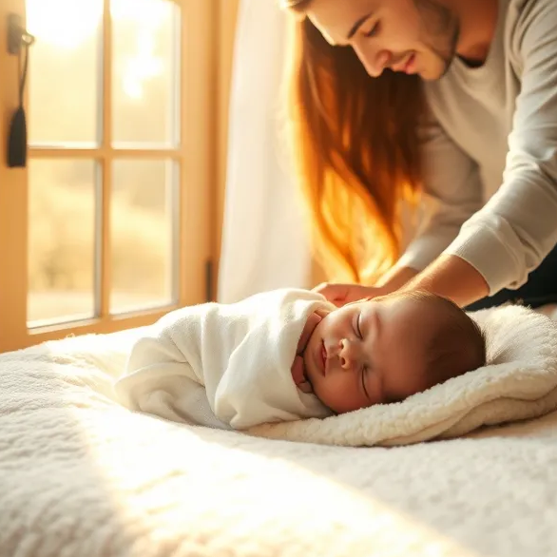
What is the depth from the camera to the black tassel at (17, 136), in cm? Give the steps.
Opposite edges: (17, 106), (16, 168)
True size across the line of sight ≈ 13.9 cm
Apparent size = √((17 − 16)² + (168 − 106)²) = 62 px
Focal length ≈ 940 px
Distance = focal length × true size ÷ apparent size = 940 × 13.9 ÷ 62 = 210.7 cm
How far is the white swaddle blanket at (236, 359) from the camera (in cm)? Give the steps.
Opposite edges: (133, 344), (326, 314)
True size across the line of sight ≈ 22.5 cm
Apparent size = √((326 − 133)² + (344 − 314)²) = 195 px
Distance = focal length × true size ÷ apparent size = 940 × 22.5 ÷ 195 = 108.5 cm
